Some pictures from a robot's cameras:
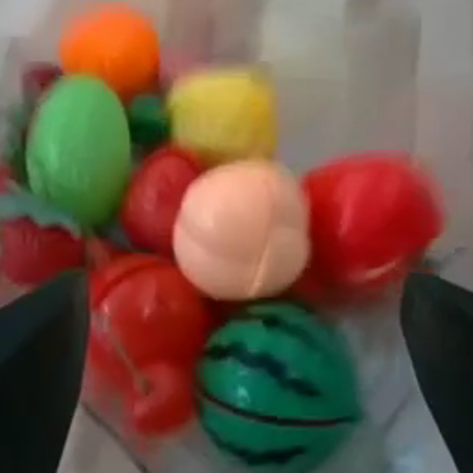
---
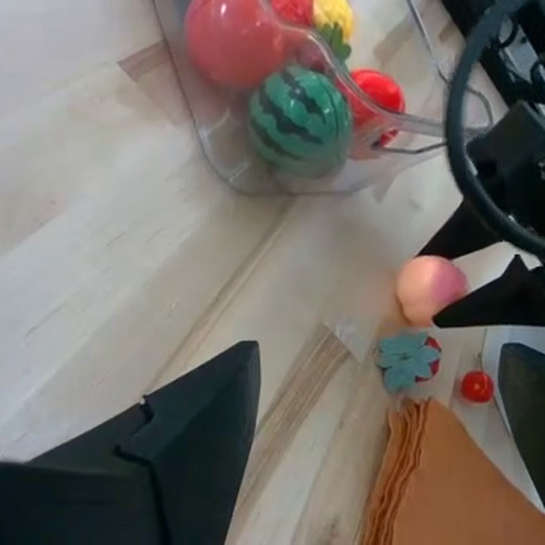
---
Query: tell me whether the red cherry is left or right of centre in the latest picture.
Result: right
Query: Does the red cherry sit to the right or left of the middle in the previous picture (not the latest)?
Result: left
